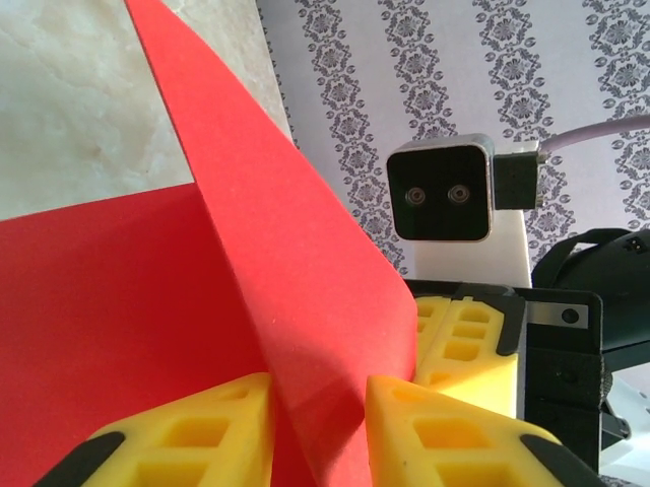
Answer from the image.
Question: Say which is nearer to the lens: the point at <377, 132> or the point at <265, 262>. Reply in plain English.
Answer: The point at <265, 262> is closer.

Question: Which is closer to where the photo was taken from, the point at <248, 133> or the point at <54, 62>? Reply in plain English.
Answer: The point at <248, 133> sits closer.

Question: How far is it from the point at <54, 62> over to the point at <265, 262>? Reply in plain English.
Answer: Approximately 27 centimeters.

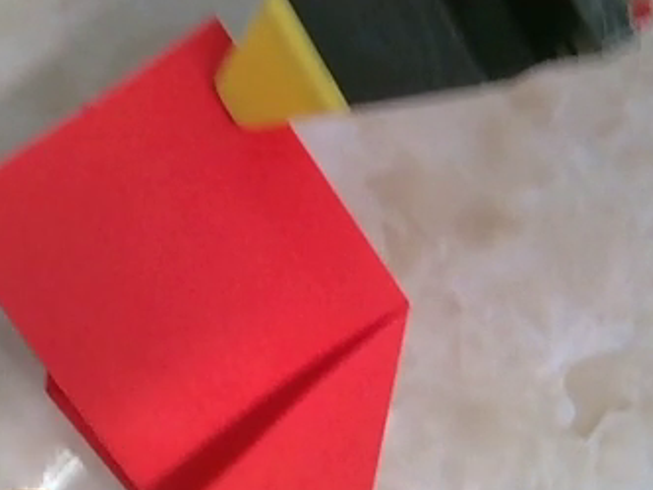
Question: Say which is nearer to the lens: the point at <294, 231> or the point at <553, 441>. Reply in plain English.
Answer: The point at <294, 231> is closer.

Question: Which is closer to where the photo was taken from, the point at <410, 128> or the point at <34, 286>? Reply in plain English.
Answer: The point at <34, 286> sits closer.

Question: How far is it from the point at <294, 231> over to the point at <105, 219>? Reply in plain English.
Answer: Approximately 5 centimeters.

